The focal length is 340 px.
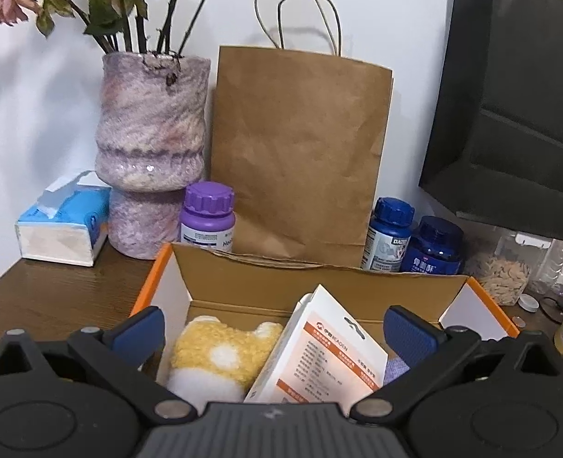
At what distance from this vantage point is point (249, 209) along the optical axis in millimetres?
423

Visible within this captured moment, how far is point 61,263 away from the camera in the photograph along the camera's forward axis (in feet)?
1.171

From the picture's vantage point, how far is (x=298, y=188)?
0.397 metres

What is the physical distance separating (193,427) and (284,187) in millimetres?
357

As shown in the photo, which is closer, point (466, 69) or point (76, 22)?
point (466, 69)

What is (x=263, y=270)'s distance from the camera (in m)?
0.330

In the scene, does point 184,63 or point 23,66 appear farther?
point 23,66

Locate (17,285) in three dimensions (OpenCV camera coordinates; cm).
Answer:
(-29.8, 6.5, 30.1)

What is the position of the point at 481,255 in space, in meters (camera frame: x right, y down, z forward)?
(0.281, 0.038, 0.425)

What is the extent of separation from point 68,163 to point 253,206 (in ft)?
1.059

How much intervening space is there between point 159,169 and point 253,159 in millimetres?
111

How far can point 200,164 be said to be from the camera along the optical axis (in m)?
0.393

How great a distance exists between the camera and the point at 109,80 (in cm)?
30.6

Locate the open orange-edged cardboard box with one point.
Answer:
(323, 281)

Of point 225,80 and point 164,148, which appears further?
point 225,80

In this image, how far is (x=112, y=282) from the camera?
35.0 cm

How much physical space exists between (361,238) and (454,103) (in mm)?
212

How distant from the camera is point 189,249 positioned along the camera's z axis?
31.6 centimetres
